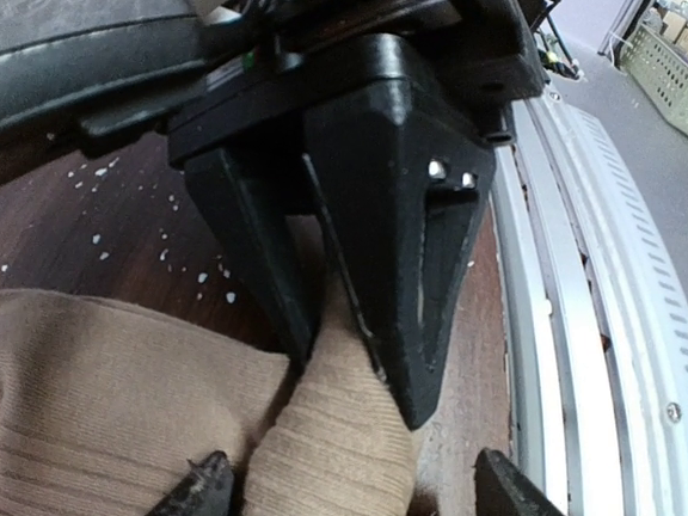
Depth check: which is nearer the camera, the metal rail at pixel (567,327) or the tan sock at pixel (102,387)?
tan sock
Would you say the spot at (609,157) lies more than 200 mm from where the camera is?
Yes.
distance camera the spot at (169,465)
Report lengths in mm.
91
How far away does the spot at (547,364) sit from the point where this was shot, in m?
0.143
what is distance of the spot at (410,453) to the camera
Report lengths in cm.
9.0
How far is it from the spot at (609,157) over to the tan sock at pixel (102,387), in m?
0.349
